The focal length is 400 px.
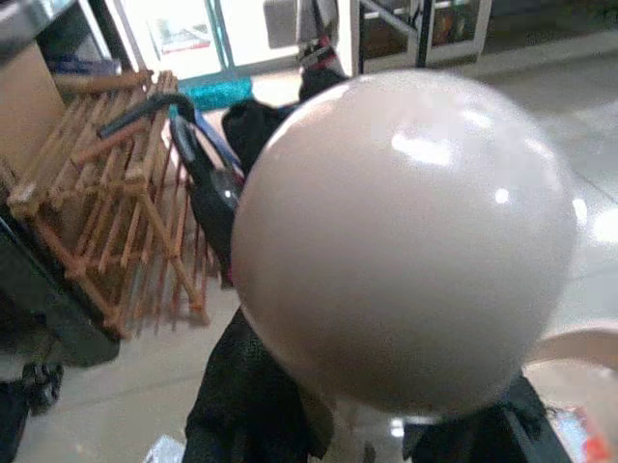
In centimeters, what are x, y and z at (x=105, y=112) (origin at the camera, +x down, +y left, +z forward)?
(-28.6, 50.7, 95.0)

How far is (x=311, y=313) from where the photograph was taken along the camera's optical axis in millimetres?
65

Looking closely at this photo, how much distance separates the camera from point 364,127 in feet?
0.199

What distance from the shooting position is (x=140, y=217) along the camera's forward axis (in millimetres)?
939

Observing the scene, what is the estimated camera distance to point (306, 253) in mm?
62

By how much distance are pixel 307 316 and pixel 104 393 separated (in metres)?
1.028

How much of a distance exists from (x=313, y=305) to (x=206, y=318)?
0.993 metres

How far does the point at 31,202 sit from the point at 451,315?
821 mm

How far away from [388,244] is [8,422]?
1.084m

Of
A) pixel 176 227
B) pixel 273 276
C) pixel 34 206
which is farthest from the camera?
pixel 176 227

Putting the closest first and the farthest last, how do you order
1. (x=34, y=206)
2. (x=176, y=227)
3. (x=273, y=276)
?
(x=273, y=276) → (x=34, y=206) → (x=176, y=227)

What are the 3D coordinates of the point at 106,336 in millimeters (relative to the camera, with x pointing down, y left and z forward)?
(252, 496, 933)

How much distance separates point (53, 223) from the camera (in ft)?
2.551

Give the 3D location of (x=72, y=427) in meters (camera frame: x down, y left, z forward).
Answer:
(0.430, 0.528, 0.852)

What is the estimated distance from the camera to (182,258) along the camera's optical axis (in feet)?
3.500

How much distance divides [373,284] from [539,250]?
3.6cm

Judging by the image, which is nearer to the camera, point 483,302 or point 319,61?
point 483,302

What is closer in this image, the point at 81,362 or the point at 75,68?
the point at 81,362

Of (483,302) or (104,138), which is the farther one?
(104,138)

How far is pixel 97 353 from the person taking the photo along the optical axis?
936mm

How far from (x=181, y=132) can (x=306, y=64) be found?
0.638 m

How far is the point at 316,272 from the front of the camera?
0.061m

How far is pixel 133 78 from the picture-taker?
1042 mm
